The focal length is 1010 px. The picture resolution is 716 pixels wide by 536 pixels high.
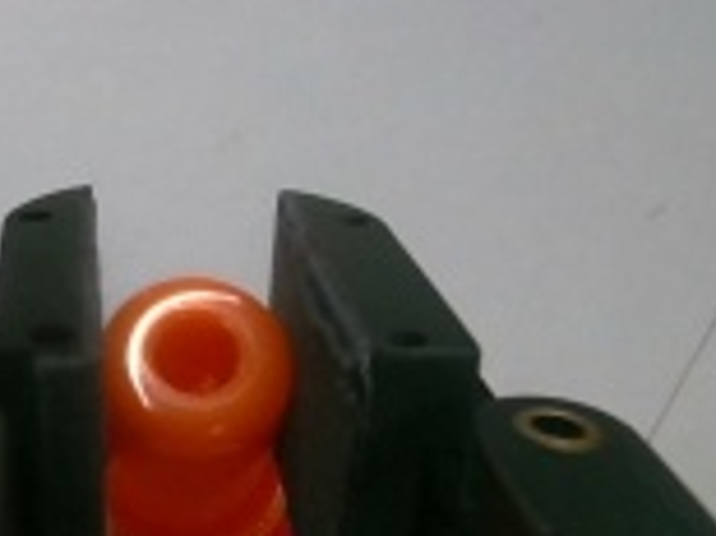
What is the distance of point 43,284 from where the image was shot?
0.275 feet

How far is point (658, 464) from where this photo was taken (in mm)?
77

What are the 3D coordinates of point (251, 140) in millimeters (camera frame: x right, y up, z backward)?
(-20, 23, -189)

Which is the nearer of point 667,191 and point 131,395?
point 131,395

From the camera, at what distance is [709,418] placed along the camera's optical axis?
0.17 m

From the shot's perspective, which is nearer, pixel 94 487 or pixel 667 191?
pixel 94 487

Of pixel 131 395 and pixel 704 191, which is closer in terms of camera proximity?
pixel 131 395

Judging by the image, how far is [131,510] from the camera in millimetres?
98

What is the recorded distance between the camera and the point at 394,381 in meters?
0.08

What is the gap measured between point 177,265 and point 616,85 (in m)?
0.11

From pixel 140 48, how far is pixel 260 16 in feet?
0.09

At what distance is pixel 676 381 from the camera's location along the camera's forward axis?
17.8cm

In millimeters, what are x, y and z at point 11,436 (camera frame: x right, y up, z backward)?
(-27, -13, -74)

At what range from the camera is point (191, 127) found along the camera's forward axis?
0.615 ft

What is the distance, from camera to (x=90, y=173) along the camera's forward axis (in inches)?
6.84

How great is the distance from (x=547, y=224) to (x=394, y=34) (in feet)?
0.18

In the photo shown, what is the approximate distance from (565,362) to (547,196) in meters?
0.04

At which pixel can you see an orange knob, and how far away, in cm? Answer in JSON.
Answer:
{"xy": [196, 376], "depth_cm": 10.0}
